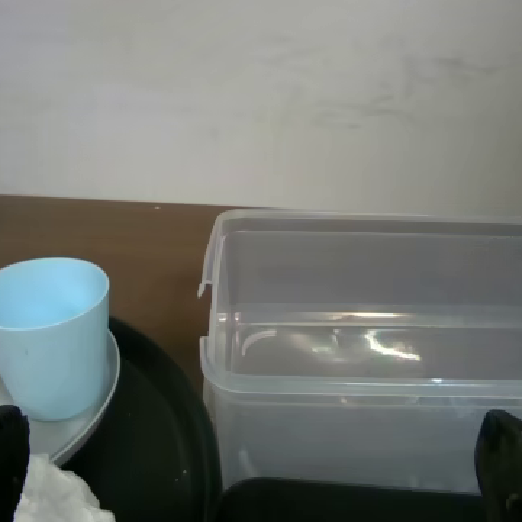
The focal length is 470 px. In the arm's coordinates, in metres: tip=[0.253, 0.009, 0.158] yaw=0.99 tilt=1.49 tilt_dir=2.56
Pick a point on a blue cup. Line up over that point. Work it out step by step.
Blue cup: at (51, 334)
Where the gripper would land: below the picture
Error right in the picture ~ -0.104 m
Error up in the picture ~ 0.130 m
Picture right, in the arm's axes = (cos(yaw), sin(yaw)) = (cos(0.99), sin(0.99)) = (0.549, 0.836)
Picture up, in the arm's axes = (-sin(yaw), cos(yaw)) = (-0.836, 0.549)
Move = error right * picture right + error up * picture up = -0.104 * (0.549, 0.836) + 0.130 * (-0.836, 0.549) = (-0.166, -0.016) m
New position = tip + move = (0.253, 0.009) + (-0.166, -0.016) = (0.087, -0.007) m
Length of the move = sqrt((-0.166)**2 + (-0.016)**2) = 0.167 m
Lined up before the move (within 0.02 m)? 0.167 >= 0.02, so no
